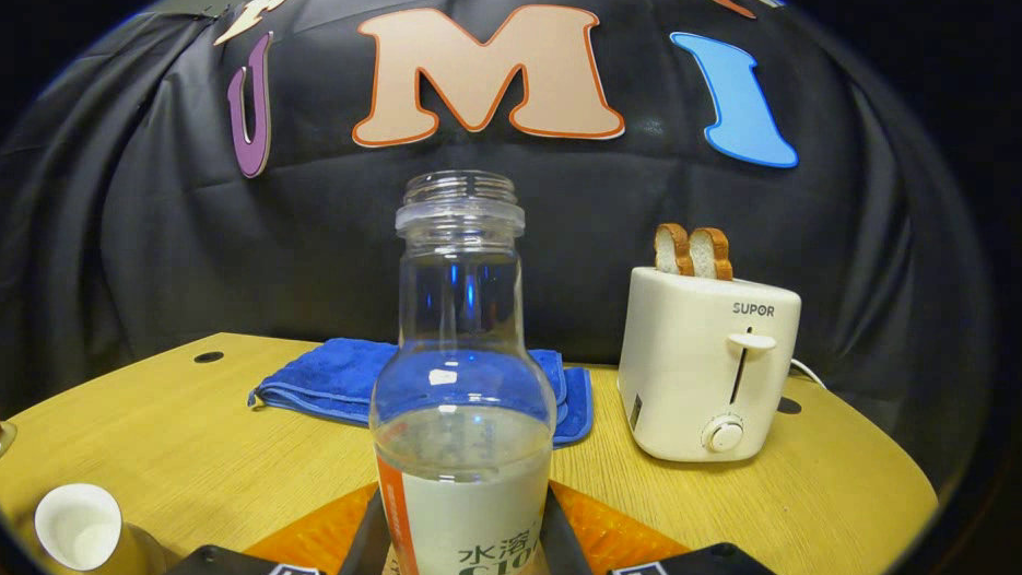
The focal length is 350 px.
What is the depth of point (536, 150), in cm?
37.6
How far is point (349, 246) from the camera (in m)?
0.485
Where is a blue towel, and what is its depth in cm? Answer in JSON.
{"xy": [320, 386], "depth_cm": 35.7}
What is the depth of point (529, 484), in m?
0.096
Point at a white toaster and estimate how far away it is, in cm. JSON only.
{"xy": [709, 326], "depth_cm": 19.9}
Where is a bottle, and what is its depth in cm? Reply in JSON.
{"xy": [461, 391], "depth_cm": 9.3}
